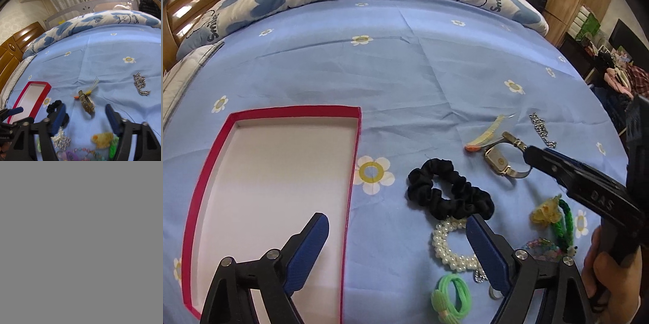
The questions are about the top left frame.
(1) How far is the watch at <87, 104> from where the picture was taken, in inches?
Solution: 5.6 in.
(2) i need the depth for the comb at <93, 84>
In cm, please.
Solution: 22.4 cm.
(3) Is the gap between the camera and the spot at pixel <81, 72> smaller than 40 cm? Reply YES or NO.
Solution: YES.
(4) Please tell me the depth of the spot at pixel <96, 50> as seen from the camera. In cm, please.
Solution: 34.6 cm.
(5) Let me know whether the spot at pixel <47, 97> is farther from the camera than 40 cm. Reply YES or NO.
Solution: NO.
